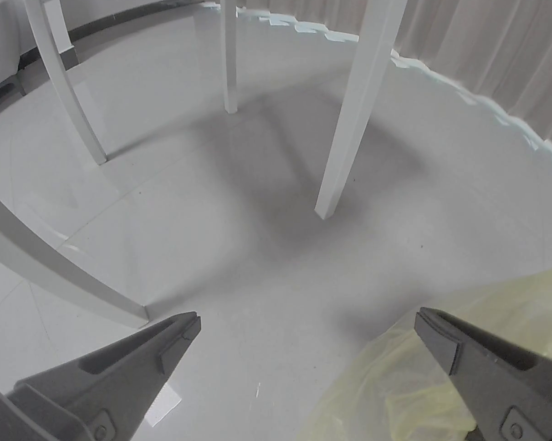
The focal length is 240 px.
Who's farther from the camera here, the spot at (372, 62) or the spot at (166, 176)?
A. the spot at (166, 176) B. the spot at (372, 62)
A. the spot at (166, 176)
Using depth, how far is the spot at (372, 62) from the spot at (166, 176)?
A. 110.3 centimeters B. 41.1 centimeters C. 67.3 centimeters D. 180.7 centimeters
B. 41.1 centimeters
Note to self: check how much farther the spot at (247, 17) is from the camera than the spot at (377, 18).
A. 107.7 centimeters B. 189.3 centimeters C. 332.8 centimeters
A. 107.7 centimeters
